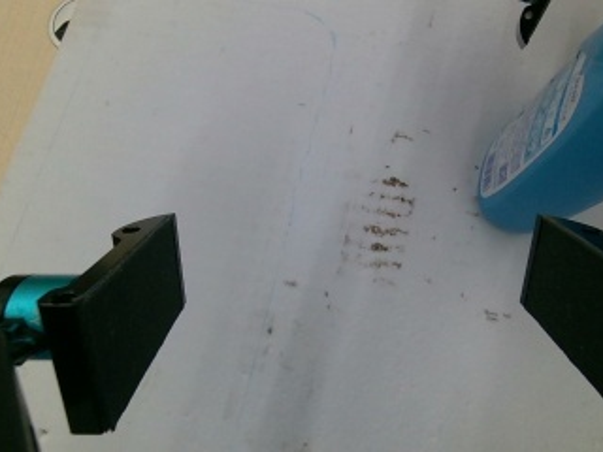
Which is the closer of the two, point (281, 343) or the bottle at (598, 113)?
the bottle at (598, 113)
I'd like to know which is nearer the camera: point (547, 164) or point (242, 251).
point (547, 164)
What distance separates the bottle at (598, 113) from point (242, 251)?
0.199 meters
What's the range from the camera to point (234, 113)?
0.288 meters
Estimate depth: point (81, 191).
0.283 meters
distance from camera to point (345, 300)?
0.255 meters
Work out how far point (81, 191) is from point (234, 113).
0.116 meters
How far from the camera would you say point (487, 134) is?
0.273 meters
